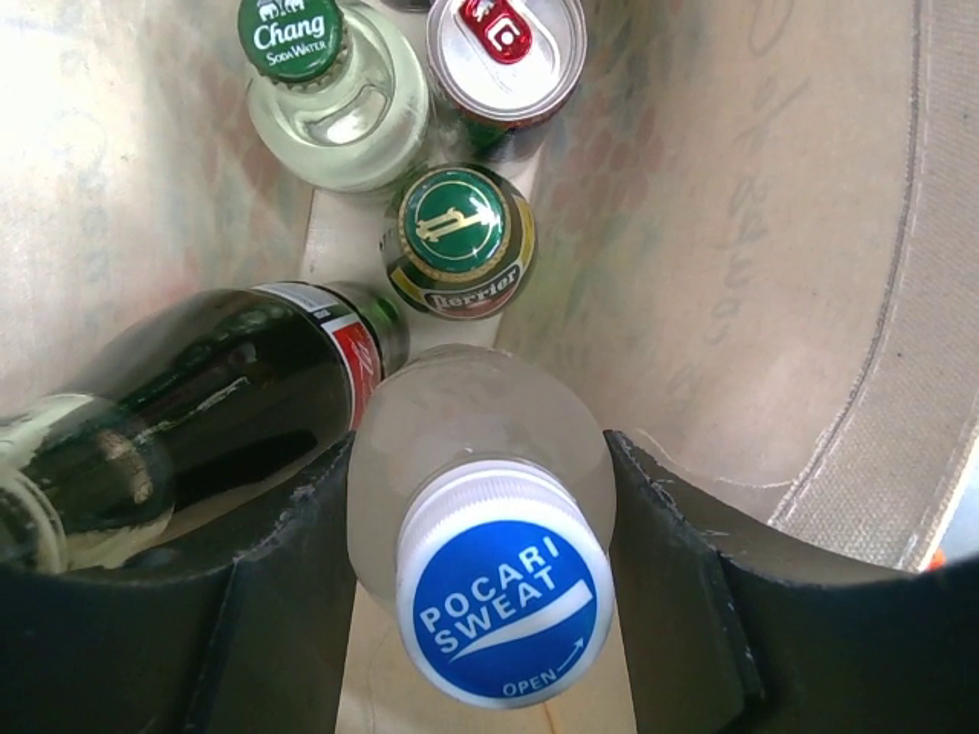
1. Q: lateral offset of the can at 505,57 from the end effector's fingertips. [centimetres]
Maybe 0.6 centimetres right.
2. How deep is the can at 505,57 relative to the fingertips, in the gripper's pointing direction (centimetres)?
That'd be 11.6 centimetres.
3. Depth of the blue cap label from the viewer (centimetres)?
Approximately 9.0 centimetres.
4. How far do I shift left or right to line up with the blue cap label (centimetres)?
It's 0.3 centimetres right.
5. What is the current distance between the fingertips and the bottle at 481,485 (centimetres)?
About 5.6 centimetres.
